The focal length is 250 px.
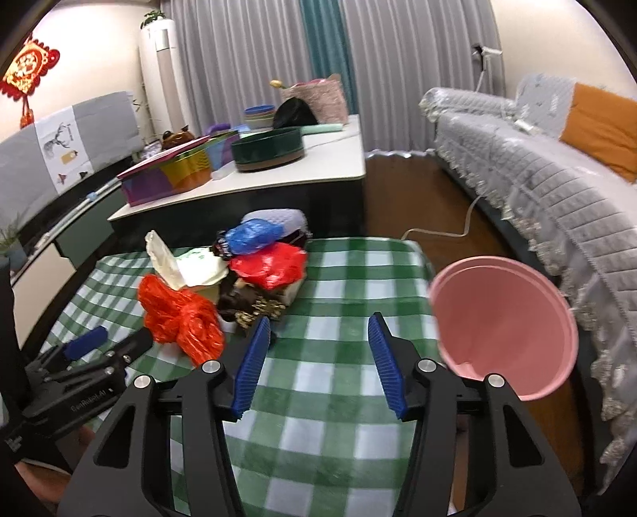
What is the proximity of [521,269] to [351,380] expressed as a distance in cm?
33.9

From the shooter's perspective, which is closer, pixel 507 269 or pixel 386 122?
pixel 507 269

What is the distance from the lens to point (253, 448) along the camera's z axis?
0.153 meters

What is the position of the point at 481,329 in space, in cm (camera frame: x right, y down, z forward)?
(32.5, 13.6, 39.4)

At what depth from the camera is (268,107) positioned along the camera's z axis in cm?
76.1

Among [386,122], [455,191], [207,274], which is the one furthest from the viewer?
[386,122]

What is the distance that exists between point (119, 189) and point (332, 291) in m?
1.576

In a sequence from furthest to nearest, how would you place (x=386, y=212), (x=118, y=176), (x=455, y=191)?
1. (x=455, y=191)
2. (x=386, y=212)
3. (x=118, y=176)

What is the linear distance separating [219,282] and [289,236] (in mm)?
110

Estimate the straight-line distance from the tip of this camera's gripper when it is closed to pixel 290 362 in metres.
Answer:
0.114

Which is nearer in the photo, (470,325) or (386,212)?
(470,325)

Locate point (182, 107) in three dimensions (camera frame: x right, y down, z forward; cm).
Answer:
(-113.4, -128.0, 150.9)

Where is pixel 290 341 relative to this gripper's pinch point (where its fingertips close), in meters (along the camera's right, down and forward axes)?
(-0.030, 0.046, 0.112)

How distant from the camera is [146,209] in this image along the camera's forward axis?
39.1cm

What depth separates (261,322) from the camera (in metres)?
0.107

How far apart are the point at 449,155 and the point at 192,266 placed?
4.577 ft

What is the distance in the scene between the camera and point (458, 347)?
430 millimetres

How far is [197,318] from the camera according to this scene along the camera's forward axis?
218 millimetres

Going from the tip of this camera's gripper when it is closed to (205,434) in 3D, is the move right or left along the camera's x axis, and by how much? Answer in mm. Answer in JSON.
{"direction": "left", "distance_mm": 30}

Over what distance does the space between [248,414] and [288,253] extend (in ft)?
0.573

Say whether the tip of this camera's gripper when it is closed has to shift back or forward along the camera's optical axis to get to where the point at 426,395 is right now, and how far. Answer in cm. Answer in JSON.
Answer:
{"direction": "back", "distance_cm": 7.0}

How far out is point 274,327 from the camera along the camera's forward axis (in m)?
0.259

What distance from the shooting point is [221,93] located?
174.8 cm

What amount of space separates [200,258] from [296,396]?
244 millimetres

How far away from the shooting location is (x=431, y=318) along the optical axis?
235mm

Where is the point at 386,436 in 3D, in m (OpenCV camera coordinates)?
(0.053, 0.137, 0.150)

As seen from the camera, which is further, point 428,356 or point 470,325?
point 470,325
